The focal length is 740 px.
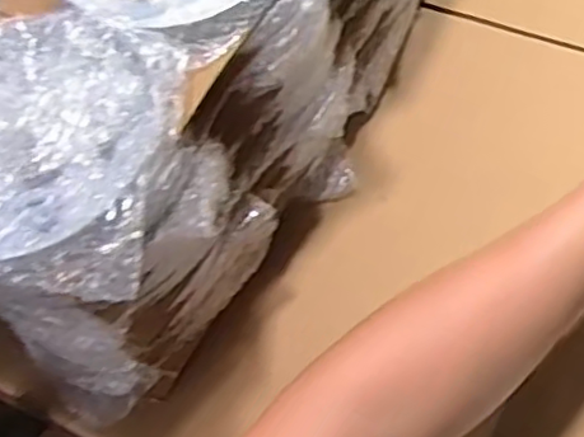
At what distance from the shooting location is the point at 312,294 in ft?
1.775

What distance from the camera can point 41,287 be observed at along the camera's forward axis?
35.7 centimetres

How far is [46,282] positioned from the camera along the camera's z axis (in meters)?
0.354

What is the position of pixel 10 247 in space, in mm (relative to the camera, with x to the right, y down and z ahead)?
(-126, 13, 370)

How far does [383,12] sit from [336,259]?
18.8 centimetres

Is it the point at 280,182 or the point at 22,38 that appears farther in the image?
the point at 280,182

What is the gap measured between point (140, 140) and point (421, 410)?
18.6 cm

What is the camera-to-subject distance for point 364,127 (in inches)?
22.85

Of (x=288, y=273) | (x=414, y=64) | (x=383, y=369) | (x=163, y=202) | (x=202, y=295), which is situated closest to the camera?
(x=383, y=369)

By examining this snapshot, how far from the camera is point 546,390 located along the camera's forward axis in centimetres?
47.0

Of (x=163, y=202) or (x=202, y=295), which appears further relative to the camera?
(x=202, y=295)

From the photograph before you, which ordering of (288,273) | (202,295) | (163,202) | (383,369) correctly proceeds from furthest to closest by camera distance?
1. (288,273)
2. (202,295)
3. (163,202)
4. (383,369)

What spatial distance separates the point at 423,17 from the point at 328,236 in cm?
21.1

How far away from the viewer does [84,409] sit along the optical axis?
0.528 metres

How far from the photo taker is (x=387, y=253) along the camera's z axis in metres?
0.566

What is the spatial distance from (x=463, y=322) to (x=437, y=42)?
1.024 ft

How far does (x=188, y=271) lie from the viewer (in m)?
0.445

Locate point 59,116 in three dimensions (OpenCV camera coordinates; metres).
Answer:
(-0.115, -0.052, 0.401)

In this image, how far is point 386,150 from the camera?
0.566 m

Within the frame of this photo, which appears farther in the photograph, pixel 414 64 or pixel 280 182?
pixel 414 64

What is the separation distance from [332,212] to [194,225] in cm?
17.3

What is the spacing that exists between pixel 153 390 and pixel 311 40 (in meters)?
0.251

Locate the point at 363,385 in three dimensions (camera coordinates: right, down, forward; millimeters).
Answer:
(33, 77, 341)
